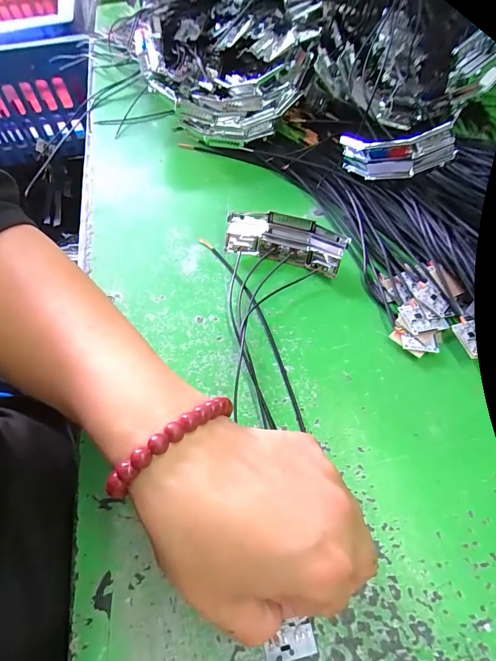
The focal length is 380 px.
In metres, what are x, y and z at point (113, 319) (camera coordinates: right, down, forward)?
(-0.073, -0.006, 0.205)

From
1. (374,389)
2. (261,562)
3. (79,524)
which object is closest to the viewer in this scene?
(261,562)

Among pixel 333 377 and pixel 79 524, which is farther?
pixel 333 377

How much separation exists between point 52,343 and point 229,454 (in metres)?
0.100

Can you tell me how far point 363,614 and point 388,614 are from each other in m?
0.013

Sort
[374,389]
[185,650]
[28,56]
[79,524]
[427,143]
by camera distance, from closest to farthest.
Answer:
[185,650]
[79,524]
[374,389]
[427,143]
[28,56]

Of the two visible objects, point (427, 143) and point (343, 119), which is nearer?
point (427, 143)

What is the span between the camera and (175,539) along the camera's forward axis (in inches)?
5.57

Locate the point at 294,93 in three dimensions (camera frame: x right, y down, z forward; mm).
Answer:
(49, -247, 391)

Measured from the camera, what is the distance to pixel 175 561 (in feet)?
0.466

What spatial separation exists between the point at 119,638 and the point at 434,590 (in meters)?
0.162

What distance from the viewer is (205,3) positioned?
43.9 centimetres

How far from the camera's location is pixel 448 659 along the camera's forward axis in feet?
0.592

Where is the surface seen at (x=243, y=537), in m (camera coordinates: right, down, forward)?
(-0.002, 0.076, 0.138)

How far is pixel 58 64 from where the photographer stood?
632 mm

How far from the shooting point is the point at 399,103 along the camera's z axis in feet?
1.214

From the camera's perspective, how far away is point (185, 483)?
14.3cm

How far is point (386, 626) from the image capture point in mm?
188

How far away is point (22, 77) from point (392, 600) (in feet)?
3.055

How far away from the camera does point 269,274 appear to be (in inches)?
12.15

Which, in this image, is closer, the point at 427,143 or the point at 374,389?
the point at 374,389

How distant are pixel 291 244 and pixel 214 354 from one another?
115mm

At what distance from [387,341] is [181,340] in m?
0.152
